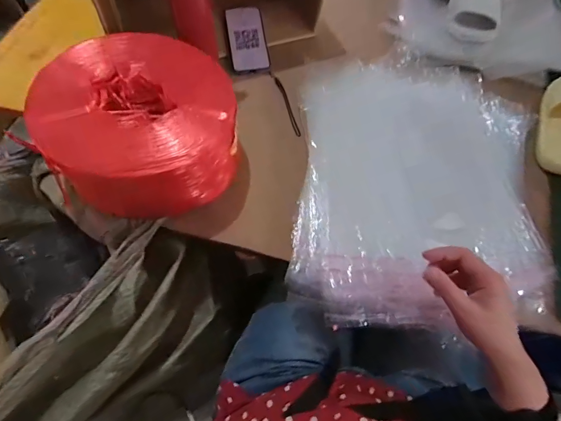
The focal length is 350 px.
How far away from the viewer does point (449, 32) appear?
80.9 centimetres

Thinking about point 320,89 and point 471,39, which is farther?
point 471,39

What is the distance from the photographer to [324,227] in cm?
51.0

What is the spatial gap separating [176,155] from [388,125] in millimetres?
384

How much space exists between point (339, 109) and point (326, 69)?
80 mm

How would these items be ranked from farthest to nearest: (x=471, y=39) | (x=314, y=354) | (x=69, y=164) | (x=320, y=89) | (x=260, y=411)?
(x=471, y=39) → (x=320, y=89) → (x=314, y=354) → (x=260, y=411) → (x=69, y=164)

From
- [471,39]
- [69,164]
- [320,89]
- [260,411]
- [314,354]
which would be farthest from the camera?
[471,39]

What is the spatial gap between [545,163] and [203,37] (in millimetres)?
649

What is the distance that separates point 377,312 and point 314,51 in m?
0.576

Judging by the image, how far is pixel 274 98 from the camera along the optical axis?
0.685 metres

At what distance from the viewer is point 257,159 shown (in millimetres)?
626

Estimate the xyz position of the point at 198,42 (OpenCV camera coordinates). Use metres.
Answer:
(-0.136, -0.279, 0.582)

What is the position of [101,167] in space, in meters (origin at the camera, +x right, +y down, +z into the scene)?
(-0.227, -0.055, 0.446)

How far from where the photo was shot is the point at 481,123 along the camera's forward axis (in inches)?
26.05

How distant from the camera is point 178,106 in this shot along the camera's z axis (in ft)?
1.643

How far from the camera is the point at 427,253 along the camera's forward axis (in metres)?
0.427

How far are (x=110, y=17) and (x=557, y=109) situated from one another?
3.055ft

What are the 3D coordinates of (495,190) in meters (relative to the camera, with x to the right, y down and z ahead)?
(0.353, -0.033, 0.572)

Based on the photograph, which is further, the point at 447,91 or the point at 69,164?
the point at 447,91

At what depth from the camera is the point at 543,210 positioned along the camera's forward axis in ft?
1.974

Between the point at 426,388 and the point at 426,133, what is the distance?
423mm

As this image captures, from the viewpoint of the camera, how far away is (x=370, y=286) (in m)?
0.476

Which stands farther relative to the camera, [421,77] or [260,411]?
[421,77]
